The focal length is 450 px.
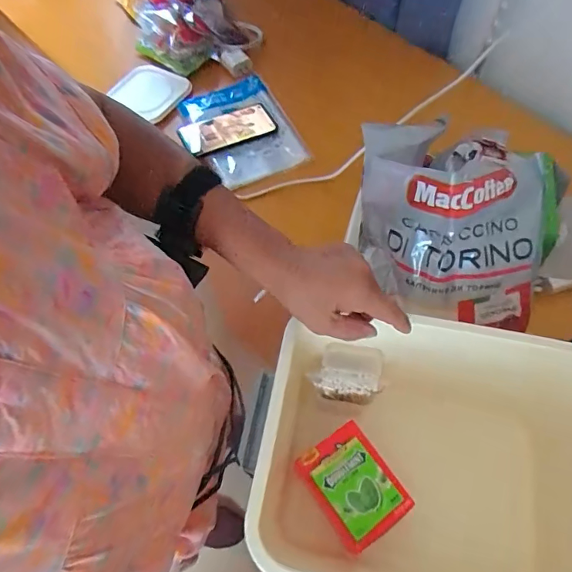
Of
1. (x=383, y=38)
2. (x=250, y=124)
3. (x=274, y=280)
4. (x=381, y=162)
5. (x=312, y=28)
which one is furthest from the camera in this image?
(x=312, y=28)

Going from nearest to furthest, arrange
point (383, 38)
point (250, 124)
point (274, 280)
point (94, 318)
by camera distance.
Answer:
point (94, 318) < point (274, 280) < point (250, 124) < point (383, 38)

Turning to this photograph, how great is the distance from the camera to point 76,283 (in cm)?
23.6

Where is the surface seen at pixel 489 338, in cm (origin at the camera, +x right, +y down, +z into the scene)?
(18.8, 4.9, 41.4)

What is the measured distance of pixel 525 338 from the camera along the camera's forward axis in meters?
0.41

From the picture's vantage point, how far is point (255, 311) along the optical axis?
2.175 ft

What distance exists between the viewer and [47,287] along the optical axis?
21.7 centimetres

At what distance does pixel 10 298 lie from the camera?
0.651 ft

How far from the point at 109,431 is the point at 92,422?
16mm

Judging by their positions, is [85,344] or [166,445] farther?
[166,445]

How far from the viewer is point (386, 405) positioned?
1.899ft

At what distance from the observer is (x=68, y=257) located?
0.773 ft

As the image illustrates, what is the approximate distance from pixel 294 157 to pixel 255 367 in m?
0.35

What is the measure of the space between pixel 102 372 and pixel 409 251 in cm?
34.2

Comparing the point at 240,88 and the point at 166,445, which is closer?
the point at 166,445

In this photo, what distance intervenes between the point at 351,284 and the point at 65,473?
0.755ft

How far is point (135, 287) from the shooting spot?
0.27m

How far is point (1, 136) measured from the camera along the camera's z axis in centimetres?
21.1

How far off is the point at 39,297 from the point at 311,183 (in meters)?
0.58

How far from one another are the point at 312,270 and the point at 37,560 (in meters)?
0.25

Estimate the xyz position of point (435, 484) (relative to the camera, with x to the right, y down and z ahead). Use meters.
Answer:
(0.172, 0.228, 0.517)

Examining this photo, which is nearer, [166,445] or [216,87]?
[166,445]

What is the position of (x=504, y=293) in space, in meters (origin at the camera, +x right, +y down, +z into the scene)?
(0.231, 0.008, 0.476)
